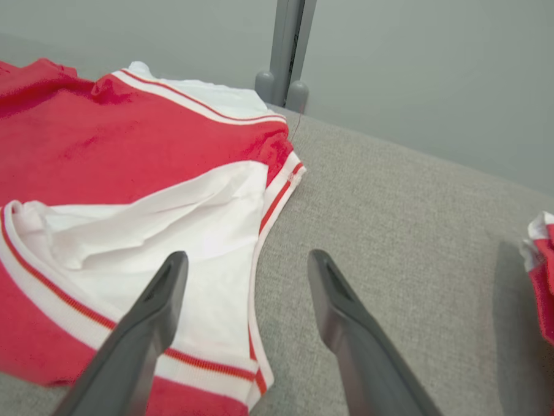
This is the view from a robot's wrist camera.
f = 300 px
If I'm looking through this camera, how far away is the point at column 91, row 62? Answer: Around 34 cm
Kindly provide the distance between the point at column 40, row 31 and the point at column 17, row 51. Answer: Around 56 cm
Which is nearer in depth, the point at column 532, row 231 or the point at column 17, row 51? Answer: The point at column 532, row 231
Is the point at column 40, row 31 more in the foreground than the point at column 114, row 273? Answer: No
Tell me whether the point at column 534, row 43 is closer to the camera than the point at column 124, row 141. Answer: No
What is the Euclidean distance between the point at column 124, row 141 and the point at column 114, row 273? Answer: Around 12 cm
